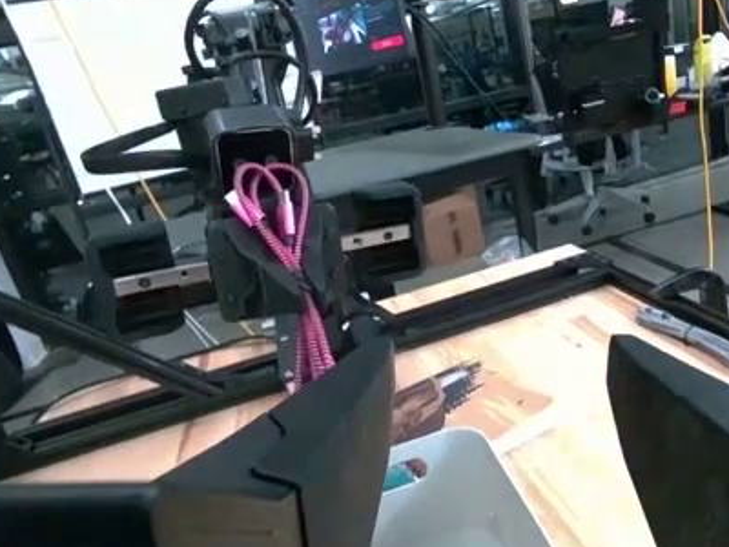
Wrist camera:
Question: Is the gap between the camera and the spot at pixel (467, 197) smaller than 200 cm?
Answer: nope

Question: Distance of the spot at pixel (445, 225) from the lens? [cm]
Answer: Close to 334 cm.

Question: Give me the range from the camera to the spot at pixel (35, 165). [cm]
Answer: Estimated at 330 cm.

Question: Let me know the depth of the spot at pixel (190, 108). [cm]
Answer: 38 cm from the camera.

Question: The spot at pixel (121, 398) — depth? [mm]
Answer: It's about 742 mm away.

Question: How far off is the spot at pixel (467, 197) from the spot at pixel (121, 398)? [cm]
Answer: Just about 280 cm.

